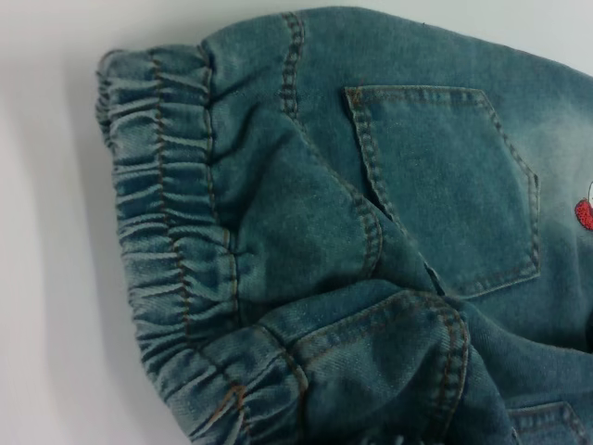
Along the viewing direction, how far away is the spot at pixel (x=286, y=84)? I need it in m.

0.248

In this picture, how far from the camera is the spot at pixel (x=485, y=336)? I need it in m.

0.258

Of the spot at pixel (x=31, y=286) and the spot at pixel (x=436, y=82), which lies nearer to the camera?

spot at pixel (x=31, y=286)

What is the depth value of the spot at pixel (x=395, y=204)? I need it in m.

0.273

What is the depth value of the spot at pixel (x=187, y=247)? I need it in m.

0.204

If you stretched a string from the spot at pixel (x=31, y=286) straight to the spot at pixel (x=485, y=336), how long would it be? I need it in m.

0.190

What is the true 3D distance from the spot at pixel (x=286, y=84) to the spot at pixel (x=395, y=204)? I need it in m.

0.078

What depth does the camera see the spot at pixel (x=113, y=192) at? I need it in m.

0.207

